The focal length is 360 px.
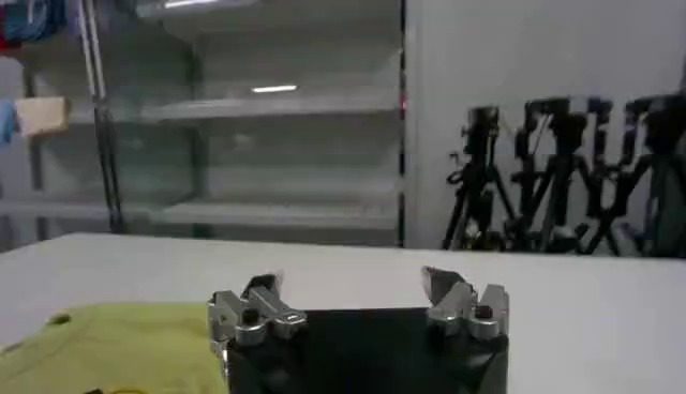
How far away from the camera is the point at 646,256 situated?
3.300 feet

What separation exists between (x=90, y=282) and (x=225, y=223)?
67.0cm

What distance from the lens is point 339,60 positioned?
1424 millimetres

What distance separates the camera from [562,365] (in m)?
0.320

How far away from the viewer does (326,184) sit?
4.930 feet

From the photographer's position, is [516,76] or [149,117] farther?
[516,76]

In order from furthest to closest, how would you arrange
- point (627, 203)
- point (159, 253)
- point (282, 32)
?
1. point (282, 32)
2. point (627, 203)
3. point (159, 253)

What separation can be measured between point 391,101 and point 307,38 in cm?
59.1

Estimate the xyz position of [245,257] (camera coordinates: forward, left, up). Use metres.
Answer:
(0.618, 0.176, -0.093)

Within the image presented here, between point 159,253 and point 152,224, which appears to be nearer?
point 159,253

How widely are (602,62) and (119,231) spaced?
6.270ft

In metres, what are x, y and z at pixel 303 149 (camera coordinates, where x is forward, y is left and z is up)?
(1.498, 0.183, 0.229)

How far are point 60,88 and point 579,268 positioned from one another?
86.88 inches

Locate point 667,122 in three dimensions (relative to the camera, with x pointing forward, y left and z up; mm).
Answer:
(1036, -943, 240)

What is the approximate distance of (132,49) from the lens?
1.214 metres

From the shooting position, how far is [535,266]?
0.547 m

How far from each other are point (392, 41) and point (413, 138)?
404mm

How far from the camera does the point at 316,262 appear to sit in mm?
586

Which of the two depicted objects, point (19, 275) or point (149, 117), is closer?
point (19, 275)

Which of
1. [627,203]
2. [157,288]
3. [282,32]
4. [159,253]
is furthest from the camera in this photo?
[282,32]

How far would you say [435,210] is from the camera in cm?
158.0

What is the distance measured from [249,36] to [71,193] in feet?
3.625

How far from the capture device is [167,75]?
138.5 cm
